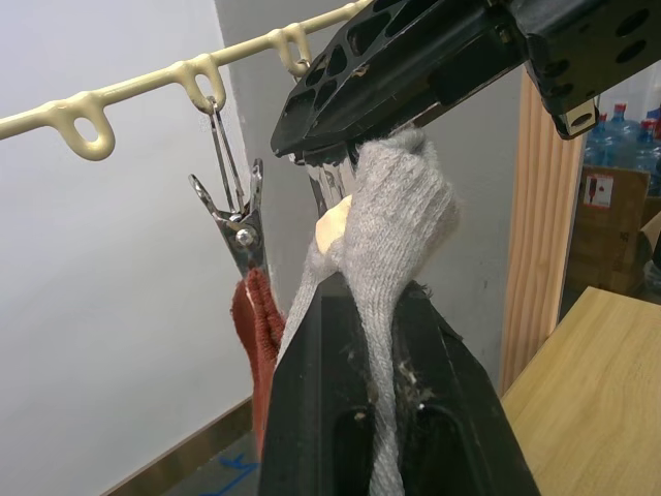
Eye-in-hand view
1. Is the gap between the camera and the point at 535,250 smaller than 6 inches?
No
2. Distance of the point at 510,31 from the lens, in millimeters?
86 millimeters
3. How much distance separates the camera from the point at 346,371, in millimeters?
62 millimeters
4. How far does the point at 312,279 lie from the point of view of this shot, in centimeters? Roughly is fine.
9 centimeters
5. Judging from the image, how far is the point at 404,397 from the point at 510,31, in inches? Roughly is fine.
3 inches
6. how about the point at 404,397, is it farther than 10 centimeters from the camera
No
